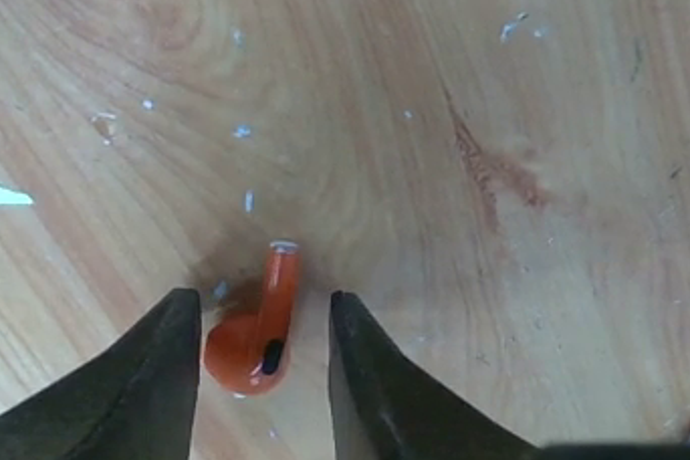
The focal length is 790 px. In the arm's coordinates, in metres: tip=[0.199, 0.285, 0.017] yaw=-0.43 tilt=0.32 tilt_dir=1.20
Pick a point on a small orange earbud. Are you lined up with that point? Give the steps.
Small orange earbud: at (247, 350)
Spot straight below the gripper: (263, 306)
Gap right in the image ~ -0.003 m
Gap up in the image ~ -0.009 m
Image right, in the arm's axes = (cos(yaw), sin(yaw)) = (cos(-0.43), sin(-0.43)) = (0.909, -0.417)
Image up, in the arm's axes = (-sin(yaw), cos(yaw)) = (0.417, 0.909)
Move = gap right * image right + gap up * image up = -0.003 * (0.909, -0.417) + (-0.009) * (0.417, 0.909) = (-0.006, -0.007) m
New position = tip + move = (0.199, 0.285) + (-0.006, -0.007) = (0.193, 0.278) m
Distance to move = sqrt((-0.006)**2 + (-0.007)**2) = 0.009 m
Lined up (within 0.02 m)? 0.009 < 0.02, so yes
